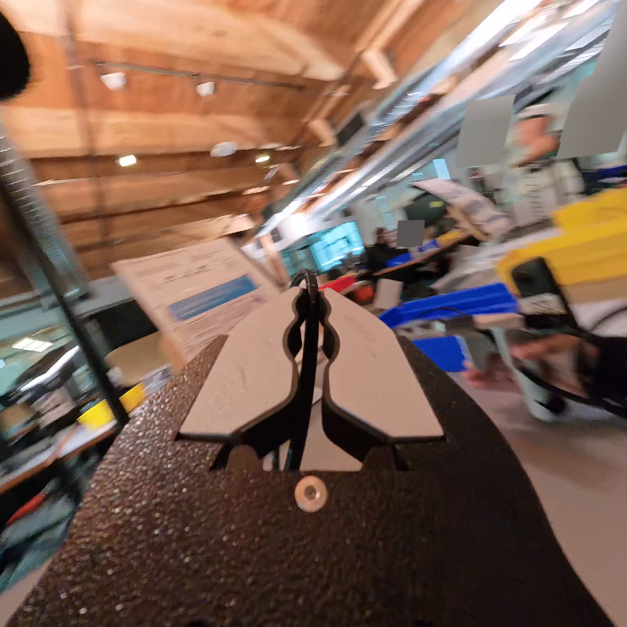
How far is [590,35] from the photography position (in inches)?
148.64

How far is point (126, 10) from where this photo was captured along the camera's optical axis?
1836mm

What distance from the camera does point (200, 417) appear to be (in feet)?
0.22

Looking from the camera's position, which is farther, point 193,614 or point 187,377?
point 187,377

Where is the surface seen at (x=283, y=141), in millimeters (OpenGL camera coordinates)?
(-469, 2668, -4082)

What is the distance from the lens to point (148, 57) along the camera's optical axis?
2433mm

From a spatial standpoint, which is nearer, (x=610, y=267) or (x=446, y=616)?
(x=446, y=616)

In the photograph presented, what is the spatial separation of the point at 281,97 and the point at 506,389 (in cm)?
458.2

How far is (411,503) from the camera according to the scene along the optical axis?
48 millimetres

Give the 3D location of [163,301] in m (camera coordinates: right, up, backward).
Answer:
(-0.321, 0.025, -0.565)

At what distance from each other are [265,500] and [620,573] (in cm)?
29.2

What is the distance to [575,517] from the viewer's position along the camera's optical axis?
0.714 feet

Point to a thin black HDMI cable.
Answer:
(307,356)

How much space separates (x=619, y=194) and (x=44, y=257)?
209.1cm

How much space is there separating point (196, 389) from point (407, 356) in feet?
0.21

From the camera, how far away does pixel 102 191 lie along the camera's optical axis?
367.4 centimetres

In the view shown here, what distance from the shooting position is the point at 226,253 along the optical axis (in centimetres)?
72.5
